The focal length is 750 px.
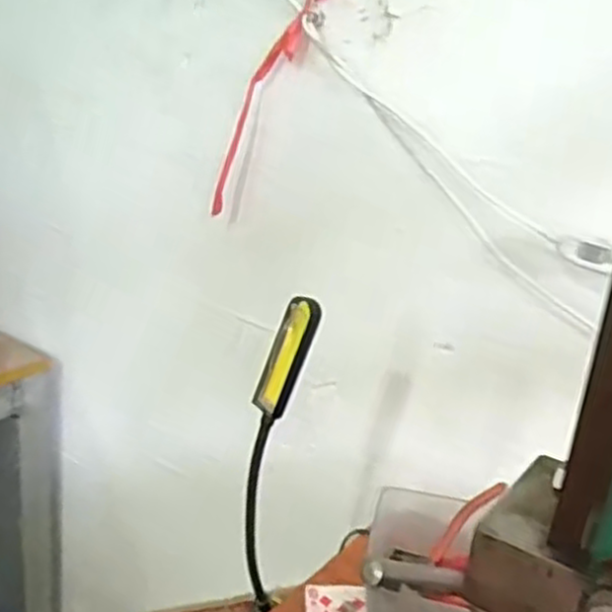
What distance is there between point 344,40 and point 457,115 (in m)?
0.124

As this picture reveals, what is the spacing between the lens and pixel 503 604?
297 mm

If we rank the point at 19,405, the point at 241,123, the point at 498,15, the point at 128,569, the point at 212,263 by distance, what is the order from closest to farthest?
the point at 498,15 < the point at 241,123 < the point at 212,263 < the point at 19,405 < the point at 128,569

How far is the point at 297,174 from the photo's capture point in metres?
0.732

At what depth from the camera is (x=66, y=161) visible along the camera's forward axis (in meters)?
0.980

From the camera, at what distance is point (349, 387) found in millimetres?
736

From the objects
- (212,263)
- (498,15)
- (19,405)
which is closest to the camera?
(498,15)

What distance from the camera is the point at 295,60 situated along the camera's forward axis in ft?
2.196

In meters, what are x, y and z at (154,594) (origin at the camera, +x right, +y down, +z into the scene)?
(-0.210, 0.399, 1.036)

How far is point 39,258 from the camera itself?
1.029 metres

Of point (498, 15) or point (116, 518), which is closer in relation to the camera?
point (498, 15)

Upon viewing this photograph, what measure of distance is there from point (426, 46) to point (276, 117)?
151 millimetres

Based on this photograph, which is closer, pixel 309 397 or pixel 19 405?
pixel 309 397

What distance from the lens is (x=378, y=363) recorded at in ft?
2.381

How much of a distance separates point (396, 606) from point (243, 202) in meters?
0.410

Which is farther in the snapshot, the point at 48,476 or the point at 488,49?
the point at 48,476

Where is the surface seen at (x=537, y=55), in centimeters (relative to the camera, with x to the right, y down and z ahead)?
(20.3, -22.0, 66.6)

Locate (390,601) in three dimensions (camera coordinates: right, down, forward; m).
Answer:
(0.055, 0.195, 0.499)

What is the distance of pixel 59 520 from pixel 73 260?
0.367 m

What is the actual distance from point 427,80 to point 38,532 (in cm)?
79.7

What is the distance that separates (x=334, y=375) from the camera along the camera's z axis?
2.432 ft

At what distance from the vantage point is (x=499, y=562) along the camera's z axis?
295mm

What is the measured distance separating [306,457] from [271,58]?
1.244 feet
